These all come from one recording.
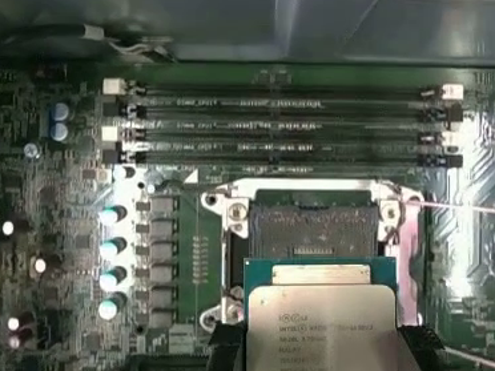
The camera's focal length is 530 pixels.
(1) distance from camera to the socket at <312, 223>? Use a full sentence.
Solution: From where the picture was taken, the socket at <312, 223> is about 0.243 metres away.
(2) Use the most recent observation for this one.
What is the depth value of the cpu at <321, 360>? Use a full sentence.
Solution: Looking through the camera, the cpu at <321, 360> is about 0.148 metres away.
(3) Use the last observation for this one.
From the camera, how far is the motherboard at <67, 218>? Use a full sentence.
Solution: Looking through the camera, the motherboard at <67, 218> is about 0.252 metres away.
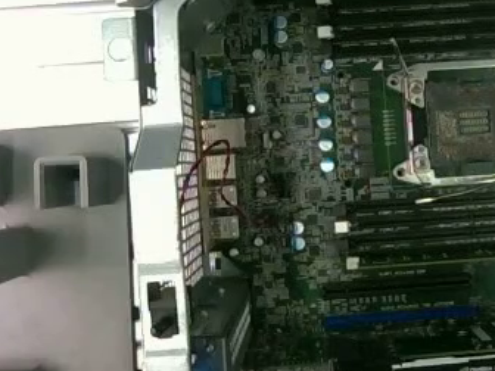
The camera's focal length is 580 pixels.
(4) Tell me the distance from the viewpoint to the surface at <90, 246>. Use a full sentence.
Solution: The camera sees the surface at <90, 246> at a depth of 0.386 metres.
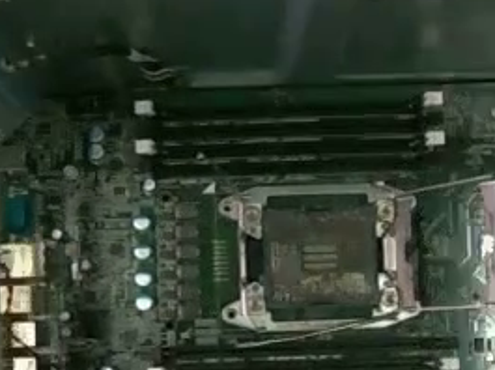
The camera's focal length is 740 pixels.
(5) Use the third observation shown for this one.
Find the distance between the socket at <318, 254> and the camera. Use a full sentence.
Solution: The distance between the camera and the socket at <318, 254> comes out to 0.387 metres.
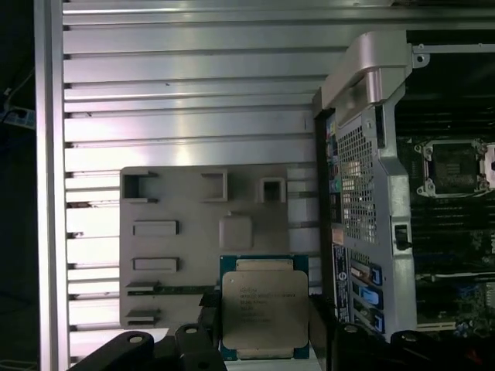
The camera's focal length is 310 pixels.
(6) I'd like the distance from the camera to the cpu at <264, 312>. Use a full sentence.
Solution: Looking through the camera, the cpu at <264, 312> is about 0.145 metres away.
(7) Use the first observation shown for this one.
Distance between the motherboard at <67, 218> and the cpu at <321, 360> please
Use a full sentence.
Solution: The distance of the motherboard at <67, 218> from the cpu at <321, 360> is about 0.150 metres.
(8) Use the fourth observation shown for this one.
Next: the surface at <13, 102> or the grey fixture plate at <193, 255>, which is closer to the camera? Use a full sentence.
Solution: Of the surface at <13, 102> and the grey fixture plate at <193, 255>, the lower depth value goes to the grey fixture plate at <193, 255>.
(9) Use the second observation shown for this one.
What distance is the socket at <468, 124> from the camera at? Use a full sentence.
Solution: The distance between the lens and the socket at <468, 124> is 0.341 metres.
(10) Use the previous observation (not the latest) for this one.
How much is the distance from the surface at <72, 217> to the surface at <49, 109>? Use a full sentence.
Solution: The real-world distance between the surface at <72, 217> and the surface at <49, 109> is approximately 0.059 metres.
